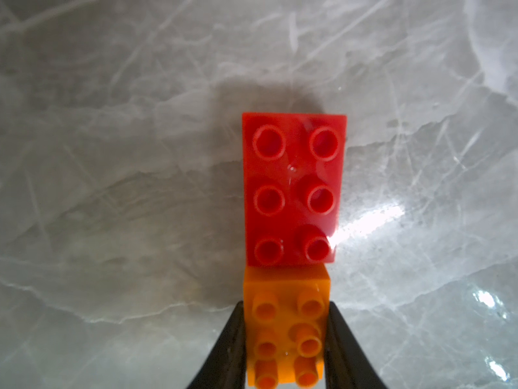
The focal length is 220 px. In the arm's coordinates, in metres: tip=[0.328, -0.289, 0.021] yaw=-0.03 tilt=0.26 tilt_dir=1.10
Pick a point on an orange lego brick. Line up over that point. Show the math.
Orange lego brick: at (284, 293)
Spot straight below the gripper: (284, 316)
Gap right in the picture ≈ -0.001 m
Gap up in the picture ≈ 0.020 m
Picture right, in the arm's axes = (cos(yaw), sin(yaw)) = (cos(-0.03), sin(-0.03)) = (1.000, -0.030)
Picture up, in the arm's axes = (-sin(yaw), cos(yaw)) = (0.030, 1.000)
Move = gap right × picture right + gap up × picture up = -0.001 × (1.000, -0.030) + 0.020 × (0.030, 1.000) = (0.000, 0.020) m
New position = tip + move = (0.328, -0.289) + (0.000, 0.020) = (0.328, -0.269) m
Length of the move = √(0.000² + 0.020²) = 0.02000 m
Already lined up (within 0.02 m)? 0.02000 ≥ 0.02, so no
